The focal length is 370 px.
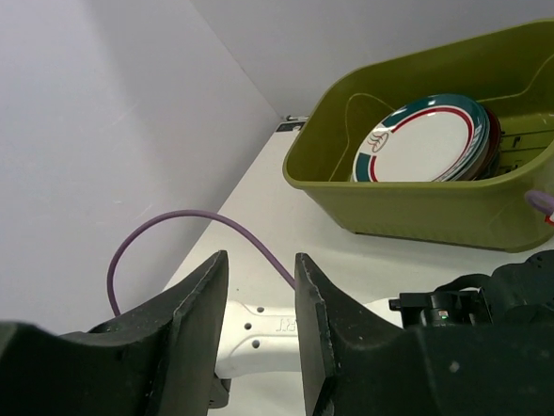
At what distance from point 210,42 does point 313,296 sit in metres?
1.00

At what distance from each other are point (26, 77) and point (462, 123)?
0.80m

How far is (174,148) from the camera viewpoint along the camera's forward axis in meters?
0.94

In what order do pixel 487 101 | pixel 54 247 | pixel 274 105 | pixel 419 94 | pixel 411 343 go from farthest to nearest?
pixel 274 105 > pixel 54 247 > pixel 419 94 > pixel 487 101 > pixel 411 343

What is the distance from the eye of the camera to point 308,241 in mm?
714

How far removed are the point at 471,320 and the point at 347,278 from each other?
0.919 ft

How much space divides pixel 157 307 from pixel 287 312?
10.93 inches

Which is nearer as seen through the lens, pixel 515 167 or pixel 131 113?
pixel 515 167

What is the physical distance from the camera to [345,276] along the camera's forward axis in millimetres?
608

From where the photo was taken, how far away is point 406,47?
2.328 ft

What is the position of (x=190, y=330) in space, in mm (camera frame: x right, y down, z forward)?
(-20, 28, 84)

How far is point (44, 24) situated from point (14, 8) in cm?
4.9

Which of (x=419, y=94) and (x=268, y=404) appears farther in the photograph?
(x=419, y=94)

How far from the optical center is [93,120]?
2.670 ft

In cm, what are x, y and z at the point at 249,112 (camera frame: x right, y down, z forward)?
(-7.9, -27.5, 107.1)

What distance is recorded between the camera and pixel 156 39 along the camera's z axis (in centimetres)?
87.9

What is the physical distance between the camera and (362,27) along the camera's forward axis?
72.8 cm

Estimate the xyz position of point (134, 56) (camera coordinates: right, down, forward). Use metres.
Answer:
(-0.328, -0.350, 0.853)

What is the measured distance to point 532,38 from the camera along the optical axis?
48.3 centimetres

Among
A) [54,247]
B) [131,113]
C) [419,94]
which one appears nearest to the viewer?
[419,94]

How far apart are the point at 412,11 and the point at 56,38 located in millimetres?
694

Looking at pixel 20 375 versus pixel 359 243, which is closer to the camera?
pixel 20 375

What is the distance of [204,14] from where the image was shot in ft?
3.08
